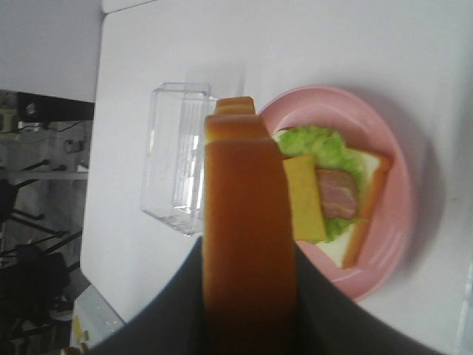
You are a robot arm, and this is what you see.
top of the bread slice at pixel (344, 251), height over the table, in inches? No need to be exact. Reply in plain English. Measured up from the table, the highest point of the bread slice at pixel (344, 251) is at 1 inch.
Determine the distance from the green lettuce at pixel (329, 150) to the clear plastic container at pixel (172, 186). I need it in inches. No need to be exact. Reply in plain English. Going straight from the green lettuce at pixel (329, 150) to the clear plastic container at pixel (172, 186) covers 12 inches.
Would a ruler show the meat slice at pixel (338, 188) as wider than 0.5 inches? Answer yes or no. yes
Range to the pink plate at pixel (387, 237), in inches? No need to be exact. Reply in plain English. Along the camera's viewing axis, the pink plate at pixel (387, 237) is 12 inches out.
